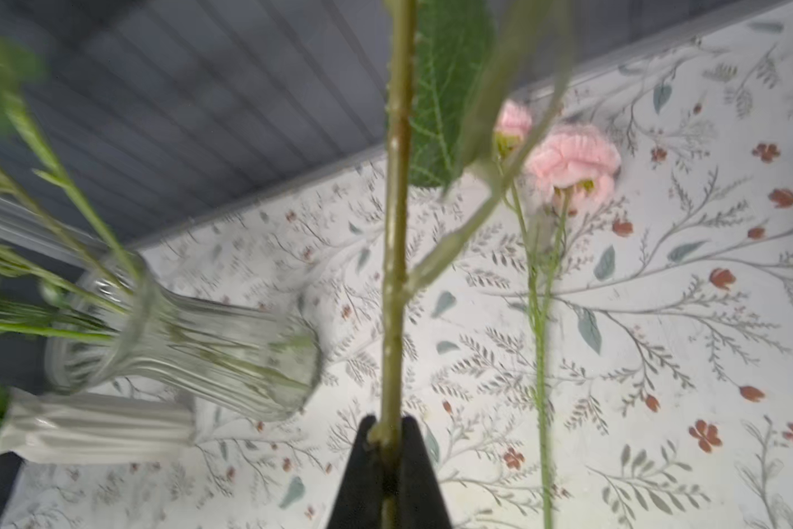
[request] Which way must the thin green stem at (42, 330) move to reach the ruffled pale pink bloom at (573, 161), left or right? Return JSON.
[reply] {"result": "right"}
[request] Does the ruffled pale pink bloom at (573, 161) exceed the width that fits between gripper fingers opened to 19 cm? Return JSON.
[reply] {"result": false}
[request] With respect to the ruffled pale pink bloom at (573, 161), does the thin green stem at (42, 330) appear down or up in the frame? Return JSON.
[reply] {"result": "down"}
